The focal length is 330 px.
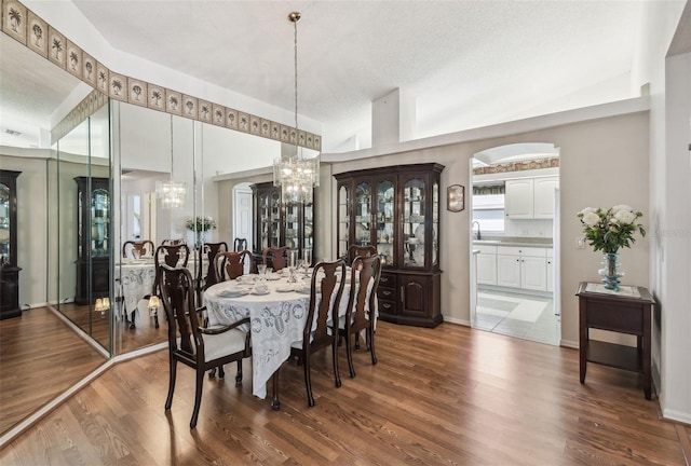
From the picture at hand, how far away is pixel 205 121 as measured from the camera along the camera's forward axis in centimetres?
386

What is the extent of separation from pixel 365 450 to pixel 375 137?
156 inches

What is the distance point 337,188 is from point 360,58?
199 cm

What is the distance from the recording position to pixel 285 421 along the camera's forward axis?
2174 mm

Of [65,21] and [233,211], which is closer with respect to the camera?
[65,21]

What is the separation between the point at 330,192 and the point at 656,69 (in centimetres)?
393

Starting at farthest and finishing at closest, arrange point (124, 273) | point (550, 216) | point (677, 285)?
point (550, 216), point (124, 273), point (677, 285)

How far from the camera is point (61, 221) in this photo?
3.18m

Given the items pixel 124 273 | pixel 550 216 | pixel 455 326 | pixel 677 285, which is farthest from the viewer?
pixel 550 216

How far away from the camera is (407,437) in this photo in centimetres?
201

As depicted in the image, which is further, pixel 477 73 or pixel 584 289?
pixel 477 73

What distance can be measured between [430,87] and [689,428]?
416 cm

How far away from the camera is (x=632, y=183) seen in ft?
10.2

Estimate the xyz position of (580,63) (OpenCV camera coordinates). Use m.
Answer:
(3.05, -2.21, 4.29)

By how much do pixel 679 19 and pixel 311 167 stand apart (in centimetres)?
271

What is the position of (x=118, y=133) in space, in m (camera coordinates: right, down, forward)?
(-2.17, -0.95, 3.14)

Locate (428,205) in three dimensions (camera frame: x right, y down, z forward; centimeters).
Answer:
(105, -35, 418)

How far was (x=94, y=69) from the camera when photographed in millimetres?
2826

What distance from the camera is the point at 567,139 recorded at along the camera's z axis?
344cm

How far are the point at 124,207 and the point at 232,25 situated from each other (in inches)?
77.3

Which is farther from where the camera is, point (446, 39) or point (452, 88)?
point (452, 88)

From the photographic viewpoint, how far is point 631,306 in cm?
247

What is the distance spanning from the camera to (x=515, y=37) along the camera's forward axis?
11.4 ft
